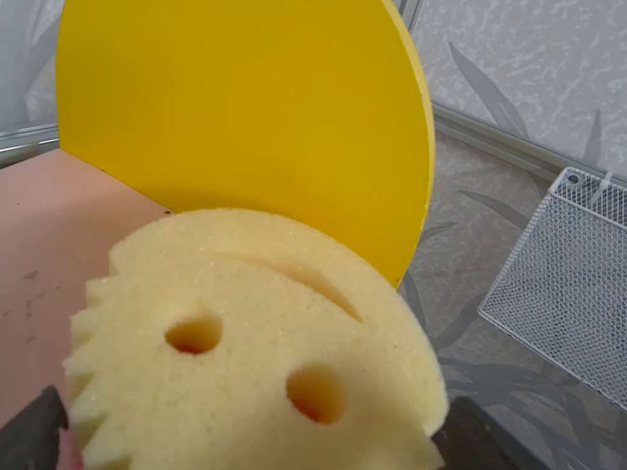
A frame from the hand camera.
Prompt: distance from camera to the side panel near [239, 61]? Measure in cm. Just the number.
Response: 15.9

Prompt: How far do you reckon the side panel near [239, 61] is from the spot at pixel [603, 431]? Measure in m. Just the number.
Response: 0.719

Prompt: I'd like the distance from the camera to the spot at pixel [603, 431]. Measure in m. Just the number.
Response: 0.660

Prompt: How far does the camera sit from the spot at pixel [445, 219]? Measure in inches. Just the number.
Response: 26.8

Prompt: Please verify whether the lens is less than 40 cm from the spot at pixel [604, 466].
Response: No.

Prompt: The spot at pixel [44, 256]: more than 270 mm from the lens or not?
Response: No.

